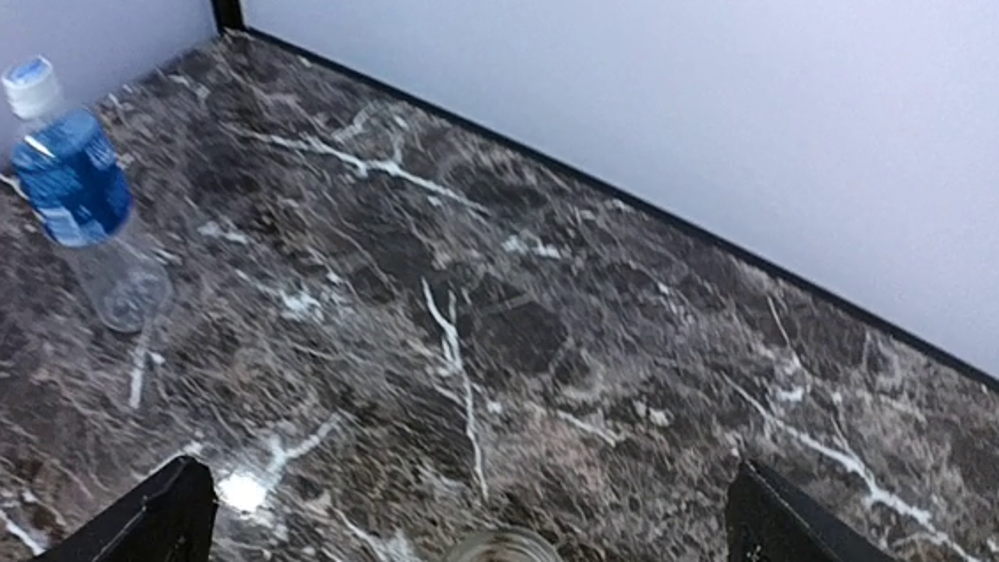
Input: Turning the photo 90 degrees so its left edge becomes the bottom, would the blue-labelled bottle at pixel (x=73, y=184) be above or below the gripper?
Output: below
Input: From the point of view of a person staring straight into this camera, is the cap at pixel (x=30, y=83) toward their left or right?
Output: right
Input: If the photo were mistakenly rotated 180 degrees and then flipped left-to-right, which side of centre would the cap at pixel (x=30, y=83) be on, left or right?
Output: left
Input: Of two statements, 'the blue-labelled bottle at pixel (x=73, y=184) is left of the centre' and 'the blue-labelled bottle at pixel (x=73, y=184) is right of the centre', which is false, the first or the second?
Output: the second
